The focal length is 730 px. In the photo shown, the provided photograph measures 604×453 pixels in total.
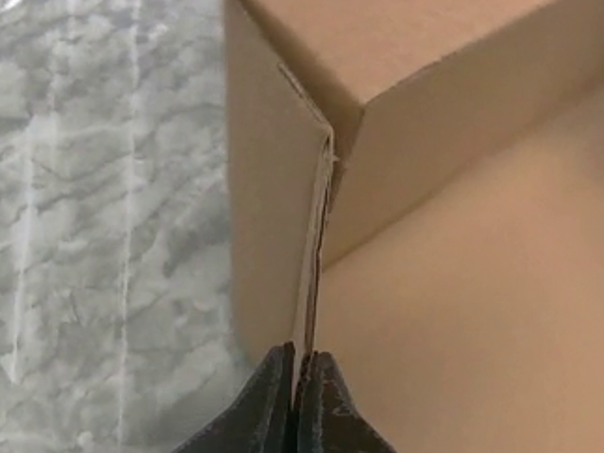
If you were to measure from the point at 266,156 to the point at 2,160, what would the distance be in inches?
4.30

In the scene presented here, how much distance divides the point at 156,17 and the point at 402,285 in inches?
4.68

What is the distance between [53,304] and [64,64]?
73mm

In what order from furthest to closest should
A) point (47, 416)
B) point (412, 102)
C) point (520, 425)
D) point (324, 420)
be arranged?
point (520, 425)
point (47, 416)
point (412, 102)
point (324, 420)

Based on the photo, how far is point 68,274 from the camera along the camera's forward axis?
21.1cm

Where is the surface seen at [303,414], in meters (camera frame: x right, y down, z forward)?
(0.000, 0.027, 0.105)

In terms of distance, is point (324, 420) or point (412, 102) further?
point (412, 102)

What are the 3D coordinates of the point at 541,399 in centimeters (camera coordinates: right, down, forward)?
(8.5, 6.1, 25.2)

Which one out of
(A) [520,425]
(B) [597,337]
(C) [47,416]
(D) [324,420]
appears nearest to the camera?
(D) [324,420]

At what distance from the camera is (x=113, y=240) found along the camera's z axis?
0.219 metres

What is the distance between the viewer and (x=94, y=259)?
215mm

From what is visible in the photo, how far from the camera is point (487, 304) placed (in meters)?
0.255

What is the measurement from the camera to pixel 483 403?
24.3 centimetres

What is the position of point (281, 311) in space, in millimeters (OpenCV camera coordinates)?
(-5, 21, 180)

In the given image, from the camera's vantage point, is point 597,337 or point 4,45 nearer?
point 4,45

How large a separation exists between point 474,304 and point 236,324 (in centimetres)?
8.5

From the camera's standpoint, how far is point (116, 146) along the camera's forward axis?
0.744 ft

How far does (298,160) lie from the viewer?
126mm

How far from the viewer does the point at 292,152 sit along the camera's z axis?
0.126 m

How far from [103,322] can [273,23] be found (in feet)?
0.415

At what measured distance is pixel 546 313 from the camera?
0.263 meters

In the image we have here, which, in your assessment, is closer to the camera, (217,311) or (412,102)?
(412,102)
